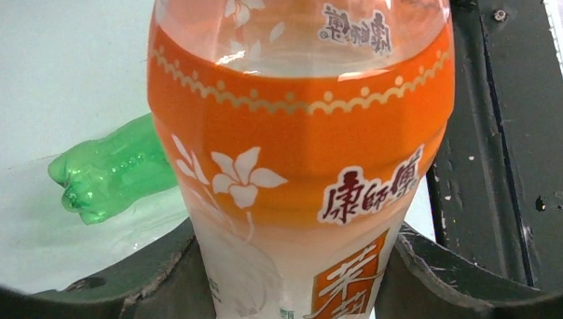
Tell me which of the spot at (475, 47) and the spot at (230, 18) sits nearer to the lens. spot at (230, 18)
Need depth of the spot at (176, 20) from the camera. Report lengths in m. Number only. 0.068
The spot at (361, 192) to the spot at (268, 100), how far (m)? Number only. 0.023
